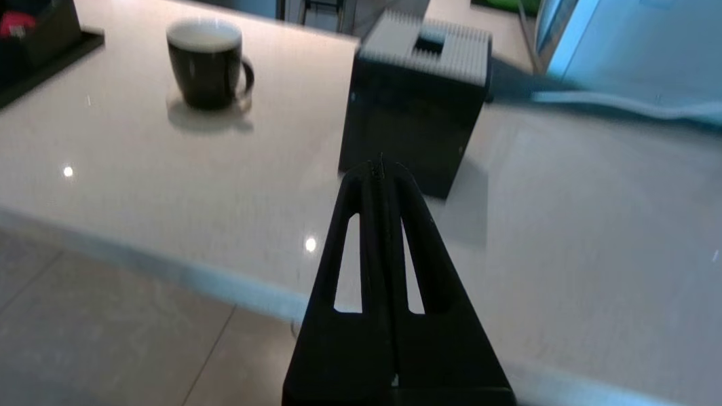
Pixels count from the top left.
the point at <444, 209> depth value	20 in.
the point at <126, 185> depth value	18 in.
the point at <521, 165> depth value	23 in.
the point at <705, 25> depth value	25 in.
